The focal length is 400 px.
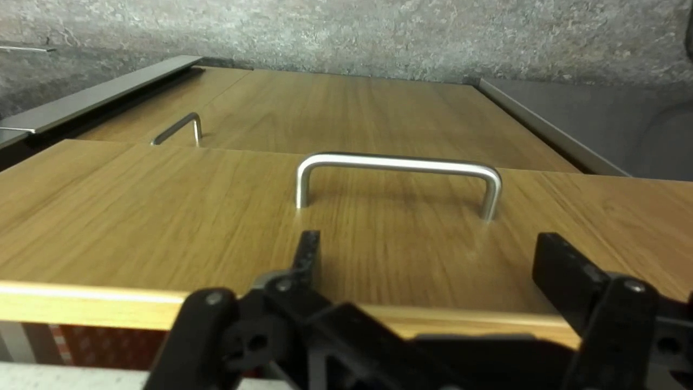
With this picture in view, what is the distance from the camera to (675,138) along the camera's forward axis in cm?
50.2

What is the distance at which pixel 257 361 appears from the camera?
116mm

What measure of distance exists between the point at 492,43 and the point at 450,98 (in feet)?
0.705

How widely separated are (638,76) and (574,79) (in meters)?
0.140

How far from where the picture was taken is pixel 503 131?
0.559 metres

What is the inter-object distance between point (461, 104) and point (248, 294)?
652 mm

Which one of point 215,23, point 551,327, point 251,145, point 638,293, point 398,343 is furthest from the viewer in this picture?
point 215,23

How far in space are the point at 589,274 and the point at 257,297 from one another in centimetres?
10.3

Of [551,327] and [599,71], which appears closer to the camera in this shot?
[551,327]

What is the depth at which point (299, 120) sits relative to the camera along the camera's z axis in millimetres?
535

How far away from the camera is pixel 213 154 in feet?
0.902

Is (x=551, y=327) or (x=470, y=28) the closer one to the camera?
(x=551, y=327)

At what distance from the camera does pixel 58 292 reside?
0.519 feet

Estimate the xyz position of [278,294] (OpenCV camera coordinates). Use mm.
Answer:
(-20, 28, 112)

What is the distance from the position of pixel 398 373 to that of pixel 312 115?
1.684 feet

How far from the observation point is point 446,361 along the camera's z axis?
3.43 inches

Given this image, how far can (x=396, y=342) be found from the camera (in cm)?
8.6

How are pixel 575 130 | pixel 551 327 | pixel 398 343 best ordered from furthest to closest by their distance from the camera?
pixel 575 130 > pixel 551 327 > pixel 398 343

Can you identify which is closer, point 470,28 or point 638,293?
point 638,293

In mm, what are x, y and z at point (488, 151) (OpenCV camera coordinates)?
(171, -54, 482)

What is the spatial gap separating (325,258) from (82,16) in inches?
36.61

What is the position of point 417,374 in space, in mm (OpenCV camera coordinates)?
(13, 33, 74)

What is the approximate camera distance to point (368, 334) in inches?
3.48
